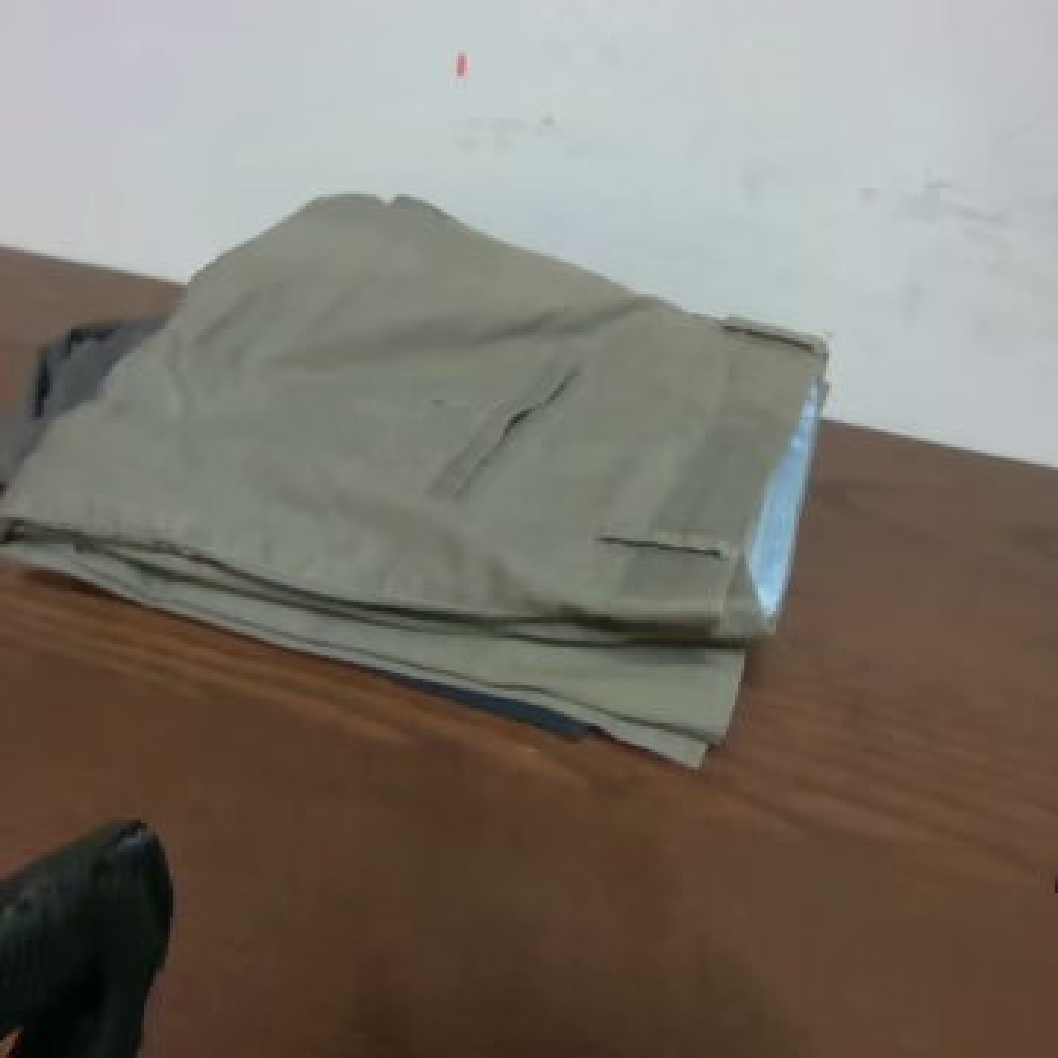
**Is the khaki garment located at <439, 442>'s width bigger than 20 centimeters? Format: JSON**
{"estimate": true}

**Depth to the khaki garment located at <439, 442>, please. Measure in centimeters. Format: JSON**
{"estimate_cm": 38.0}

